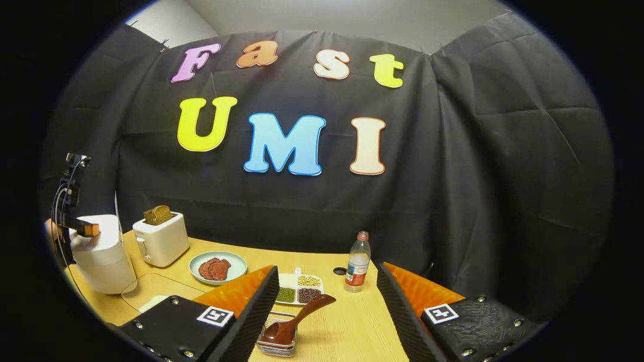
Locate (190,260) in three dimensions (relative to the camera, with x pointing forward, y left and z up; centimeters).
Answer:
(50.1, 46.0, -30.7)

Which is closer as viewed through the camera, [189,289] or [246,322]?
[246,322]

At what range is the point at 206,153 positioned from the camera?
78.7 centimetres

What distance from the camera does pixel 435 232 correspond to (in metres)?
0.705

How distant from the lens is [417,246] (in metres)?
0.750

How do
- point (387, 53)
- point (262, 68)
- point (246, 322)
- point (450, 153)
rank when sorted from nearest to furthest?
point (246, 322) → point (450, 153) → point (262, 68) → point (387, 53)

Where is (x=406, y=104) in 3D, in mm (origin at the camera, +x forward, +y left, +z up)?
(896, -454, 472)

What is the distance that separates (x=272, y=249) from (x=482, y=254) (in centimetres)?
90.6

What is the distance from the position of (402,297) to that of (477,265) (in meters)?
0.689

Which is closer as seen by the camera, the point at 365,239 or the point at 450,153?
the point at 365,239

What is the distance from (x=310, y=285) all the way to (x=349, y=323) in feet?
0.642

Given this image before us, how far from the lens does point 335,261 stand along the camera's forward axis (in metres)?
0.686

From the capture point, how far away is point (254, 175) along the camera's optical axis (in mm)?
830

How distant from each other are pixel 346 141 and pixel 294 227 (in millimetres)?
516

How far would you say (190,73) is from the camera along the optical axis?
0.716m

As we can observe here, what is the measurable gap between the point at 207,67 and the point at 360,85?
0.850m

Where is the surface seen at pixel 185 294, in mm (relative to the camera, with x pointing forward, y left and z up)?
(354, 397, -363)

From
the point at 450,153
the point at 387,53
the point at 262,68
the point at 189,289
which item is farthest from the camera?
the point at 387,53

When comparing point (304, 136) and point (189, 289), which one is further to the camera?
point (304, 136)

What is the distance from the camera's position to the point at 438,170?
2.578 feet

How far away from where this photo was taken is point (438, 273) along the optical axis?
59.5 cm

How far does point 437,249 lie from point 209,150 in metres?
1.127

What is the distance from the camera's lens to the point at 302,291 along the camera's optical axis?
47.5 cm
